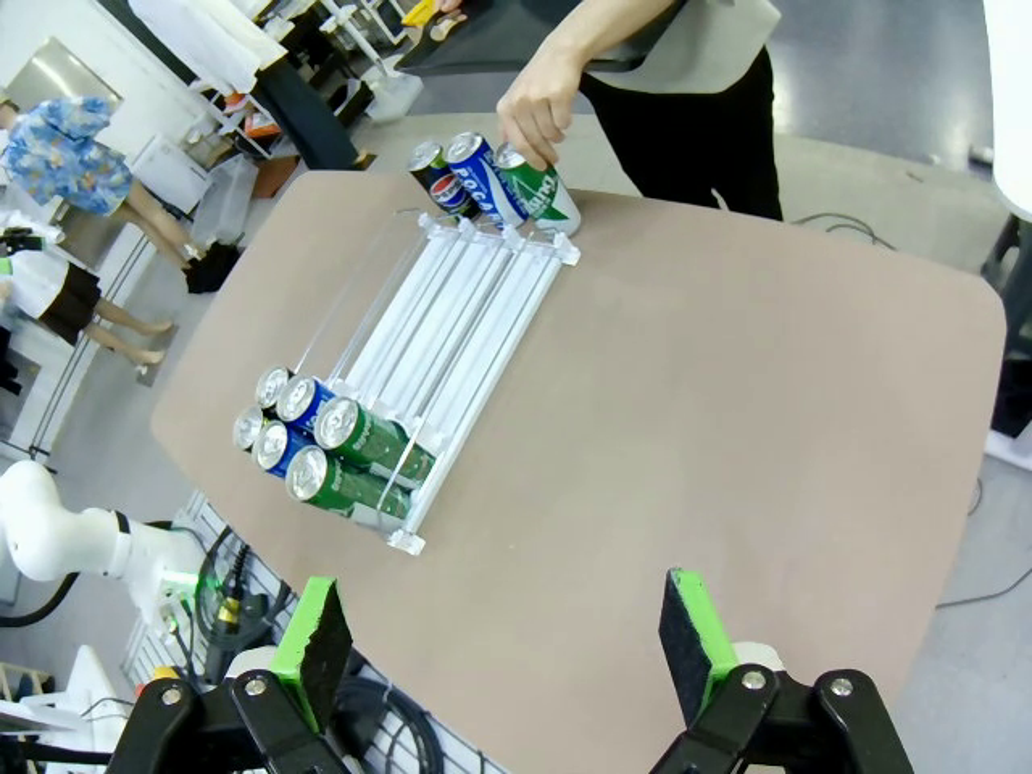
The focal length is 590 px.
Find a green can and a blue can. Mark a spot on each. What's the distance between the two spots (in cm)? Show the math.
Green can: pixel (352, 434), depth ≈ 50.5 cm
Blue can: pixel (299, 403), depth ≈ 54.8 cm
Gap in the image plane ≈ 7.3 cm
Depth gap = 54.8 − 50.5 = 4.3 cm
Total distance = √(gap in the image plane² + depth gap²) = √(7.3² + 4.3²) = 8.5 cm
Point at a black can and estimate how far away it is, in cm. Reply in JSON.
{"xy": [428, 165], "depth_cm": 67.2}
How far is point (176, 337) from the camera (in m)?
2.92
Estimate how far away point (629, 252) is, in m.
0.62
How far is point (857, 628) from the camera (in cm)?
38.5
